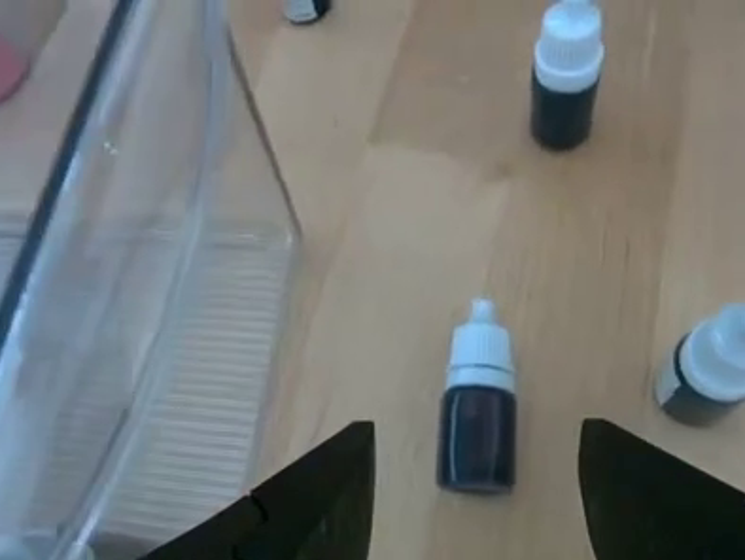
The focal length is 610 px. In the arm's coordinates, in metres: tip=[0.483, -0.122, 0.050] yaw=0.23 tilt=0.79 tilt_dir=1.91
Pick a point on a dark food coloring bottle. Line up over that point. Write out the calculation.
Dark food coloring bottle: at (477, 456)
Spot straight below the gripper: (487, 495)
Gap right in the image ≈ -0.002 m
Gap up in the image ≈ 0.008 m
Image right, in the arm's axes = (cos(yaw), sin(yaw)) = (cos(0.23), sin(0.23)) = (0.974, 0.228)
Image up, in the arm's axes = (-sin(yaw), cos(yaw)) = (-0.228, 0.974)
Move = gap right * image right + gap up * image up = -0.002 * (0.974, 0.228) + 0.008 * (-0.228, 0.974) = (-0.004, 0.007) m
Target = tip + move = (0.483, -0.122) + (-0.004, 0.007) = (0.479, -0.115) m
Length of the move = sqrt((-0.004)^2 + 0.007^2) = 0.008 m
Lined up to begin with (within 0.02 m)? 0.008 < 0.02, so yes
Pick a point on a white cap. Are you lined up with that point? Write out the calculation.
White cap: at (481, 349)
Spot straight below the gripper: (487, 495)
Gap right in the image ≈ 0.000 m
Gap up in the image ≈ 0.035 m
Image right, in the arm's axes = (cos(yaw), sin(yaw)) = (cos(0.23), sin(0.23)) = (0.974, 0.228)
Image up, in the arm's axes = (-sin(yaw), cos(yaw)) = (-0.228, 0.974)
Move = gap right * image right + gap up * image up = 0.000 * (0.974, 0.228) + 0.035 * (-0.228, 0.974) = (-0.008, 0.034) m
Target = tip + move = (0.483, -0.122) + (-0.008, 0.034) = (0.475, -0.088) m
Length of the move = sqrt((-0.008)^2 + 0.034^2) = 0.035 m
Lined up (within 0.02 m)? 0.035 >= 0.02, so no
